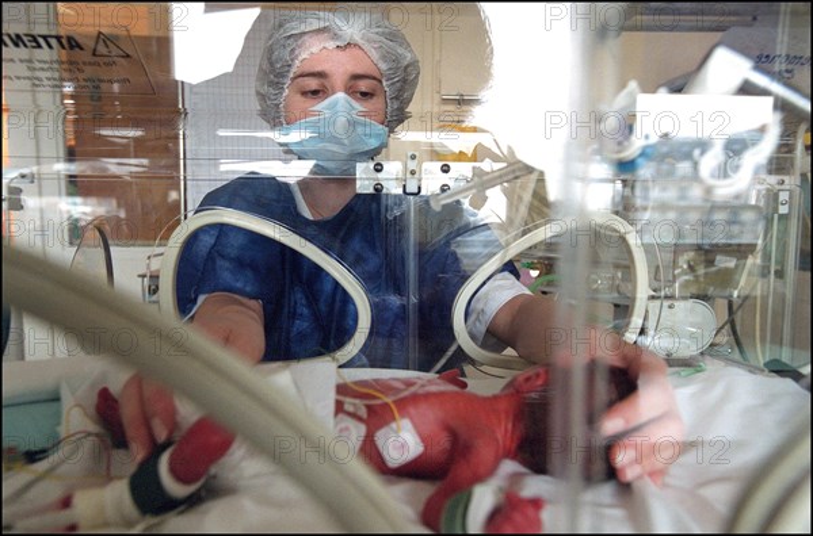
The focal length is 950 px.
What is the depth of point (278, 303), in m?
1.166
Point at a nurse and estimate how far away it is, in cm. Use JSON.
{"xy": [365, 233], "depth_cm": 121.5}
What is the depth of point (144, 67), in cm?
115.8
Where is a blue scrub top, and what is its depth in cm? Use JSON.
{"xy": [361, 249], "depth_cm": 121.0}
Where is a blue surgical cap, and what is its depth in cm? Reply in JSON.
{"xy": [336, 34], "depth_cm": 117.7}
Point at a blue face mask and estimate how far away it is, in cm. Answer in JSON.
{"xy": [335, 137], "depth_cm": 118.4}
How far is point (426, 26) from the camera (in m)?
1.218
